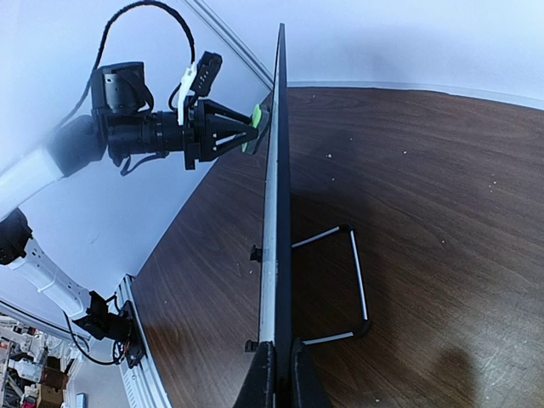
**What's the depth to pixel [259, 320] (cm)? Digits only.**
39.8

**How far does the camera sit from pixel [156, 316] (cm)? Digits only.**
56.6

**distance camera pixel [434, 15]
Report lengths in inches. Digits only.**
12.0

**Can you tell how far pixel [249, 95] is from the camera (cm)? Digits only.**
81.9

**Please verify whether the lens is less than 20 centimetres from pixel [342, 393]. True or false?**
false

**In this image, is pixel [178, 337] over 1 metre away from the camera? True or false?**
false

